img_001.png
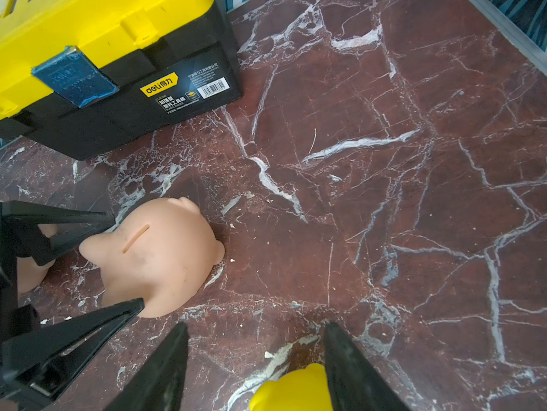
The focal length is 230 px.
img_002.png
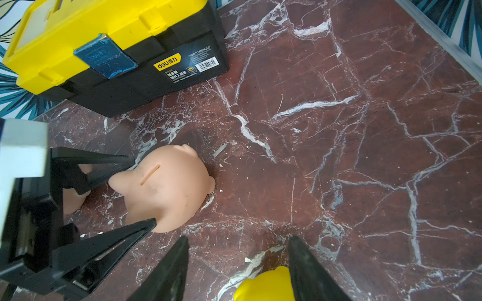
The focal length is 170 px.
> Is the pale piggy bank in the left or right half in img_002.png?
left
